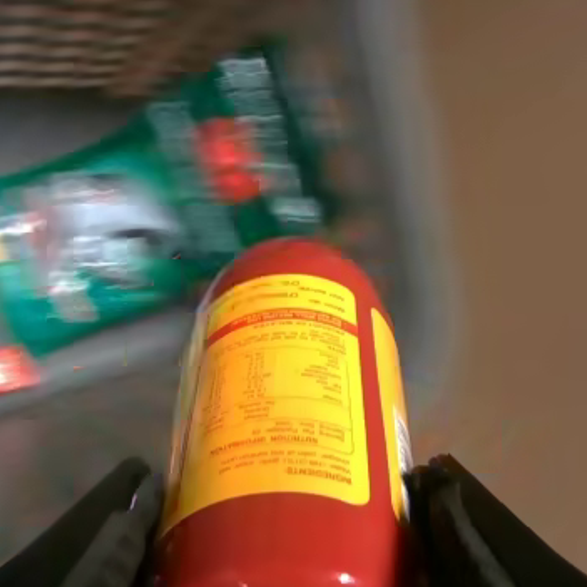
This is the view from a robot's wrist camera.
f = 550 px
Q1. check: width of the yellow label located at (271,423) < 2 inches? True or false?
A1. true

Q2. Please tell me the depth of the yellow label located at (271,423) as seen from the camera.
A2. 7.9 centimeters

